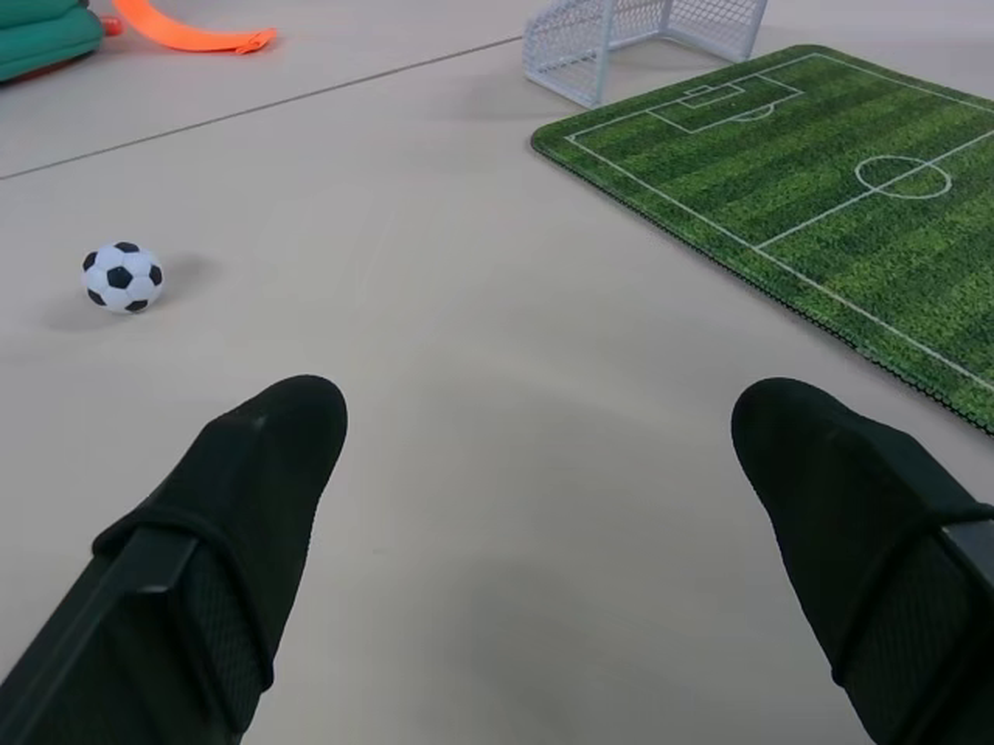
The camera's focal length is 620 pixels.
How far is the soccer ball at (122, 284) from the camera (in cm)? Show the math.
Actual size ≈ 2.2 cm
Edge pixels: (122, 242), (122, 312)
Size in the image = 312 - 242 = 70 px
Distance = focal length × actual size / size in the image = 620 × 2.2 / 70 = 19.5 cm
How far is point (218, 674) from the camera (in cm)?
6.3
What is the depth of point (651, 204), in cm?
22.7
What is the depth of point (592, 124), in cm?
27.5
